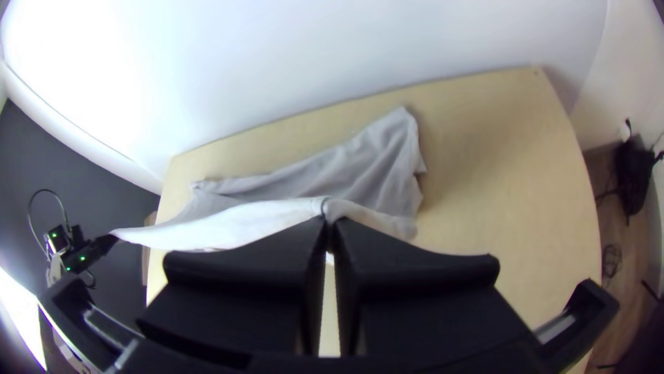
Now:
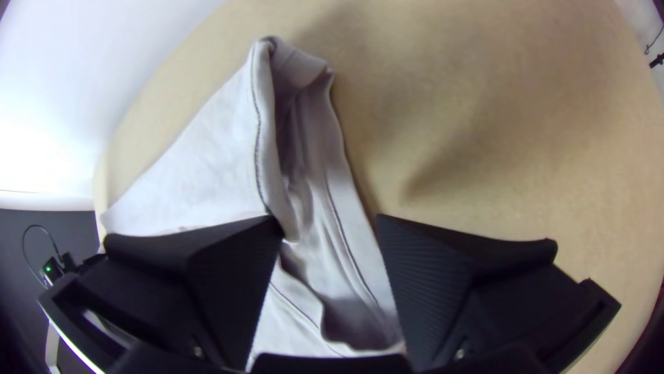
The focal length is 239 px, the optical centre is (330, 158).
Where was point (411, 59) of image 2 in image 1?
[460, 157]
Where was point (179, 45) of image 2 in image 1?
[333, 105]
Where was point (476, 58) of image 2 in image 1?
[483, 160]
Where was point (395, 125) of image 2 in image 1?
[450, 179]
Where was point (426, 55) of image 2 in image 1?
[465, 156]
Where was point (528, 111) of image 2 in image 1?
[498, 181]
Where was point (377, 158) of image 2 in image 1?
[441, 189]
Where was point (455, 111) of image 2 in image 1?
[471, 178]
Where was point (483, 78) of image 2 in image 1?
[484, 168]
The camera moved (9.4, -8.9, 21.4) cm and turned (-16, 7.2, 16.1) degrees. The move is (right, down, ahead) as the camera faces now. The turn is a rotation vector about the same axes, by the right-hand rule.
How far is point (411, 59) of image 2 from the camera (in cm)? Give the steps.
Match in image 1: (460, 157)
Lens distortion: too large to triangulate
Estimated depth ≈ 12.5 cm
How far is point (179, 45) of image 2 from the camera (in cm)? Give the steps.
Match in image 1: (333, 105)
Lens distortion: too large to triangulate
Estimated depth ≈ 24.2 cm
